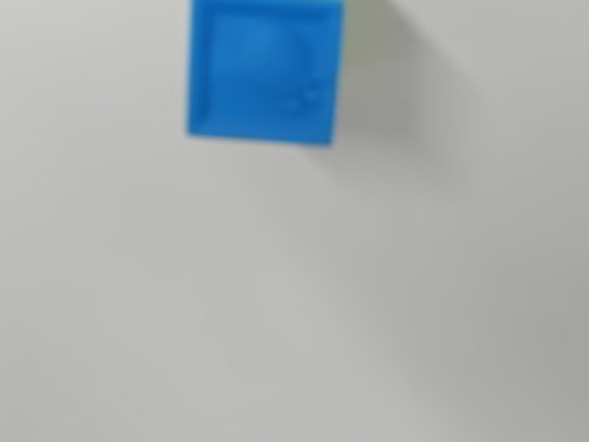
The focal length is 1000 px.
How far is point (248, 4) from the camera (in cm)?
35.4
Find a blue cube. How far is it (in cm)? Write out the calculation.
Location: (264, 32)
Endpoints: (191, 53), (337, 63)
Apparent size = √((337 − 191)² + (63 − 53)²) = 146 px
Actual size ≈ 5.2 cm
Depth = focal length × actual size ÷ apparent size = 1000 × 5.2 ÷ 146 = 35.6 cm
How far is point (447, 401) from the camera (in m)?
0.506
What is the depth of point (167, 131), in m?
0.469
